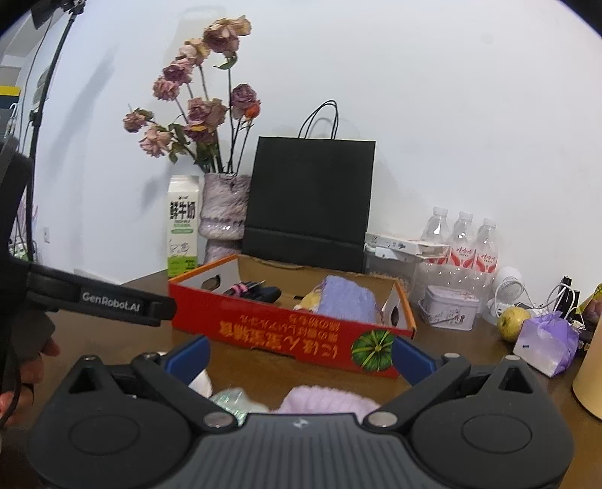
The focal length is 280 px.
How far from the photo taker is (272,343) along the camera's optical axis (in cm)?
33.9

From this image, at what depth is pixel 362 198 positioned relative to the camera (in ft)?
1.622

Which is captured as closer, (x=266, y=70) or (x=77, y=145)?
(x=266, y=70)

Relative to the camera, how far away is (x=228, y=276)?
1.730 ft

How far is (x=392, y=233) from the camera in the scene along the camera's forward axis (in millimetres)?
608

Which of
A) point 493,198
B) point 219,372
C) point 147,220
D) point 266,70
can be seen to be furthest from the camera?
point 147,220

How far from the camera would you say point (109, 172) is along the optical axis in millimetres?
814

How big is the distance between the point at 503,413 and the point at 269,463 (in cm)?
5.5

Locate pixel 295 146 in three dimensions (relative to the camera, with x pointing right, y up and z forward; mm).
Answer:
(-13, 254, 525)

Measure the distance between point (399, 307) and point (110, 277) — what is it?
40.55 inches

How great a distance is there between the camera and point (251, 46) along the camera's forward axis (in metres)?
0.588

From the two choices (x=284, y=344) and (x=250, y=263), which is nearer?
(x=284, y=344)

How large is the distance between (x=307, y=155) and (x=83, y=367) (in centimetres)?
53.1

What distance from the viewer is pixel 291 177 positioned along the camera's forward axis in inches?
21.15

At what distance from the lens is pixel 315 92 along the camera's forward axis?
581 mm

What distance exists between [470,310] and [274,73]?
2.375 feet

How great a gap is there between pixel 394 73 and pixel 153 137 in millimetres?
563

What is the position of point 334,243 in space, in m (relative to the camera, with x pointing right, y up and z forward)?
(0.062, 0.055, 0.533)

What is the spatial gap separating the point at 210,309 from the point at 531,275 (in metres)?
0.707

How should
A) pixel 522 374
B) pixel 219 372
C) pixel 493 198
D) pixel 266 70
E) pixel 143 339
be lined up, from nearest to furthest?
pixel 522 374
pixel 219 372
pixel 143 339
pixel 493 198
pixel 266 70

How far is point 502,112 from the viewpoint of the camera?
457 millimetres

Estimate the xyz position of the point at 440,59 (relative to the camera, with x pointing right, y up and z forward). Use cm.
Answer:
(33.7, 51.8, 47.1)

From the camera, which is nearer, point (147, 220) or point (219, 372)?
point (219, 372)
